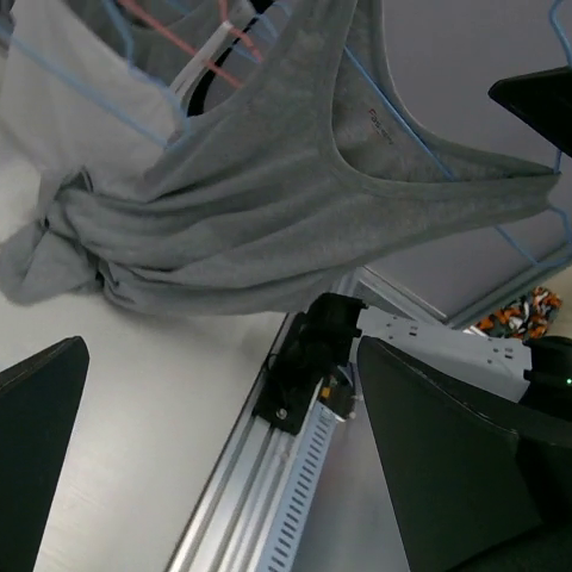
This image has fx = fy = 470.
How far in front of the tool tip does the grey cloth at (292, 185) sit along the approach axis, ignoring sideways offset?
31.1cm
State the lateral offset of the grey cloth at (292, 185) with respect to the gripper tips.
right 7.0cm
